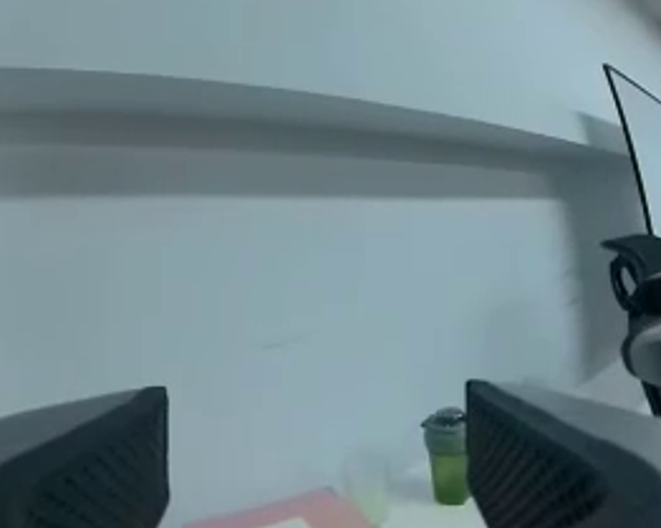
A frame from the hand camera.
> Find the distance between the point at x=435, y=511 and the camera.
Looking through the camera, the point at x=435, y=511 is about 23 in away.
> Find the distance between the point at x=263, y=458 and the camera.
Looking through the camera, the point at x=263, y=458 is about 27 in away.
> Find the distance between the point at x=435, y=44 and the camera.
Looking through the camera, the point at x=435, y=44 is about 31 in away.
